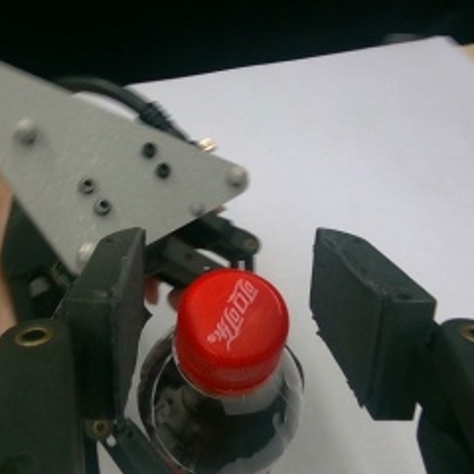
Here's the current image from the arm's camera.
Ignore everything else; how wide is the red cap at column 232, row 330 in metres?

0.025 m

